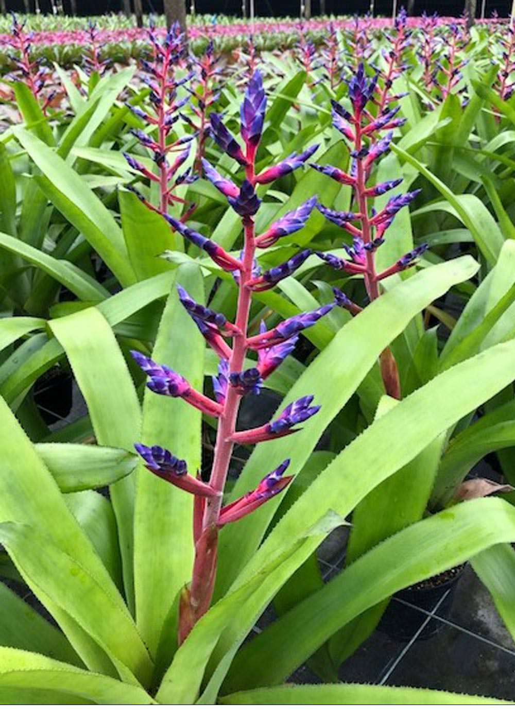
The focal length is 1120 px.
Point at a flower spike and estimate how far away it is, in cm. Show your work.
Position in the image: (174, 385)
Endpoints: (131, 354), (219, 414)
Size in the image = sqrt((219 - 131)^2 + (414 - 354)^2) = 107 px
Physical size ≈ 8.1 cm
Distance = focal length * physical size / size in the image = 1120 * 8.1 / 107 = 84.8 cm
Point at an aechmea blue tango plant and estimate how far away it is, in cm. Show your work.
Position in the image: (232, 356)
Endpoints: (180, 641), (258, 75)
Size in the image = sqrt((258 - 180)^2 + (641 - 75)^2) = 571 px
Physical size ≈ 44.6 cm
Distance = focal length * physical size / size in the image = 1120 * 44.6 / 571 = 87.5 cm
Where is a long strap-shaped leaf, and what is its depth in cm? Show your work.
Position in the image: (157, 494)
Endpoints: (151, 652), (186, 266)
Size in the image = sqrt((186 - 151)^2 + (652 - 266)^2) = 388 px
Physical size ≈ 38.6 cm
Distance = focal length * physical size / size in the image = 1120 * 38.6 / 388 = 111.4 cm
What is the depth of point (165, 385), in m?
0.835
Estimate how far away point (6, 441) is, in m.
1.087
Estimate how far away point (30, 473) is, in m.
1.079
